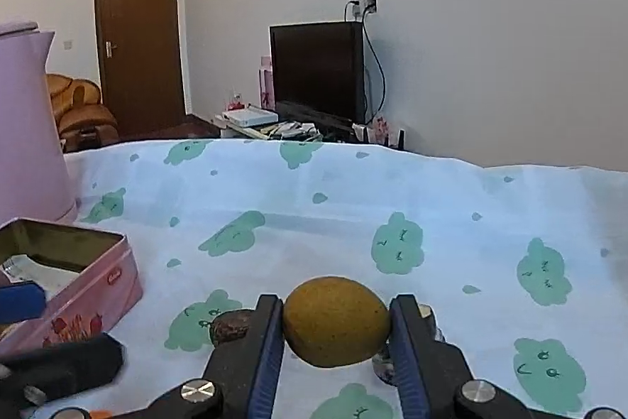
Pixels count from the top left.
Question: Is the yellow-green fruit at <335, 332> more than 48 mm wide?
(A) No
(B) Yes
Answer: (A)

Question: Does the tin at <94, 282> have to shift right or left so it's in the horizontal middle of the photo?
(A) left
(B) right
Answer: (B)

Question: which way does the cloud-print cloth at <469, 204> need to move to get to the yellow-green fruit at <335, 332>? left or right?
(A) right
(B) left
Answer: (B)

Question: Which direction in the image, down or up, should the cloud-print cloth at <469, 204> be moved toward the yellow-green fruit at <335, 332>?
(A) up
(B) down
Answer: (B)

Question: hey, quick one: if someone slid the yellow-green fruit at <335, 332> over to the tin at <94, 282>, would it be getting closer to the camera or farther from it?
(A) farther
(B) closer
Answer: (A)

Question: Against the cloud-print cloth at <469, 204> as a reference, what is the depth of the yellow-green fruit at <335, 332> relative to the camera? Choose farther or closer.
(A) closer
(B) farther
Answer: (A)

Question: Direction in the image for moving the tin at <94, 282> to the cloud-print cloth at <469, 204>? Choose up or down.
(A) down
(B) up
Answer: (B)

